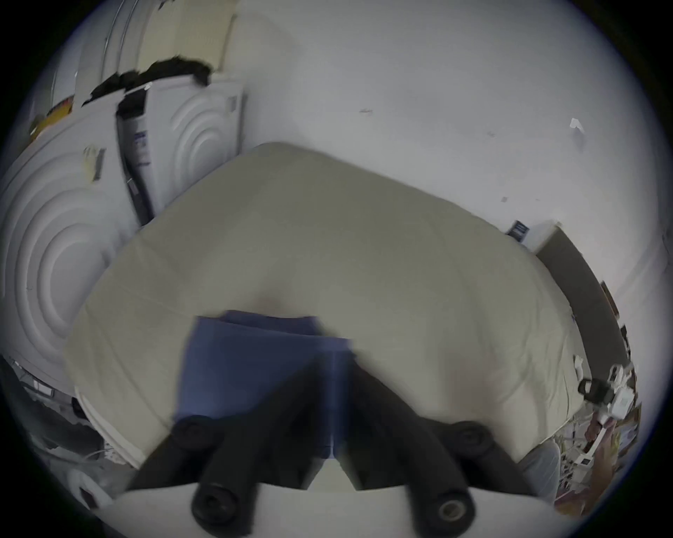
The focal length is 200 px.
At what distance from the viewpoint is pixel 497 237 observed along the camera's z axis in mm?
917

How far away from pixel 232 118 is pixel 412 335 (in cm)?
107.3

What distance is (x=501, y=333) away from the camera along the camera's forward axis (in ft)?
1.322

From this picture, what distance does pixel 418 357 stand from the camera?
12.35 inches

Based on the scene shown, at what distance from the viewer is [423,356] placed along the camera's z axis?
1.038 feet

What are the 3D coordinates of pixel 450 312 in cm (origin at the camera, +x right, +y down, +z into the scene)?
(26.2, 9.8, 40.5)

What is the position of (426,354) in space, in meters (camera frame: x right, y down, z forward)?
(0.165, 0.156, 0.320)

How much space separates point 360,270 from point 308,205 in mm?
237

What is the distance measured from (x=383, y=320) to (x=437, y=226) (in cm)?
52.0

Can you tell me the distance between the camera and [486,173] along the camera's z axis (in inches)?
32.30

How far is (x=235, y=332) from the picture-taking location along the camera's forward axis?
243 mm

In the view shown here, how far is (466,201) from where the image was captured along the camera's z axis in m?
0.970

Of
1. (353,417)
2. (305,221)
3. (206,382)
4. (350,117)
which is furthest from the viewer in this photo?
(350,117)

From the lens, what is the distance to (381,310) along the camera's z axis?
0.361 meters

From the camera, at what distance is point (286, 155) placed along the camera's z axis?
28.73 inches

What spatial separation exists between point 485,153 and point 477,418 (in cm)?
116.2

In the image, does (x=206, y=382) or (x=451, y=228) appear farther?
(x=451, y=228)

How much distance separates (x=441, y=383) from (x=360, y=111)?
3.474 feet

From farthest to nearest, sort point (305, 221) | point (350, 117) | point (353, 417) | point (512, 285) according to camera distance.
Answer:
point (350, 117) > point (512, 285) > point (305, 221) > point (353, 417)

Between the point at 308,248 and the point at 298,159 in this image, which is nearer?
the point at 308,248

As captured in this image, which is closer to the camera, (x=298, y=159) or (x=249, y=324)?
(x=249, y=324)

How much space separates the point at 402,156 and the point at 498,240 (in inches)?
28.22

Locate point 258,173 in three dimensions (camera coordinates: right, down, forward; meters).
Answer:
(-0.258, -0.315, 0.569)
